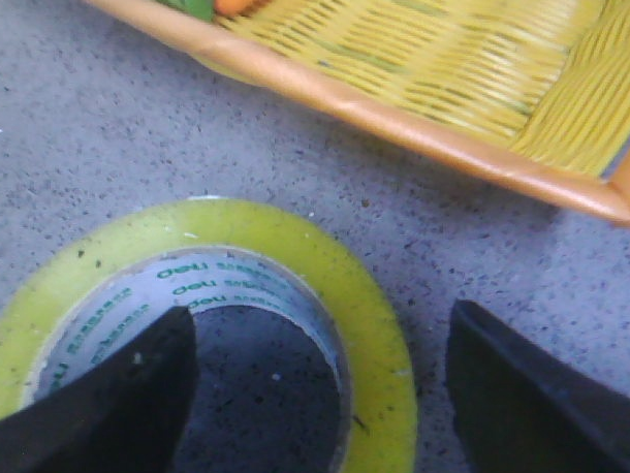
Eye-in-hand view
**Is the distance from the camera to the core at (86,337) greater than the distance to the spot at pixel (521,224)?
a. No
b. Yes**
a.

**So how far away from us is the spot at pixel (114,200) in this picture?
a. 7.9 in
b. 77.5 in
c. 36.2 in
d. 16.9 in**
a.

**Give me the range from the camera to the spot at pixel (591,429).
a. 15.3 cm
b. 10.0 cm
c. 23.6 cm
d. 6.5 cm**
d.

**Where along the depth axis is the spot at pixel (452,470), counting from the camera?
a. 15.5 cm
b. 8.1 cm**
a.

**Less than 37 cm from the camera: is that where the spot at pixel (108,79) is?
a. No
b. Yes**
b.

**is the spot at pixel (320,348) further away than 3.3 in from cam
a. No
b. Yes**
b.

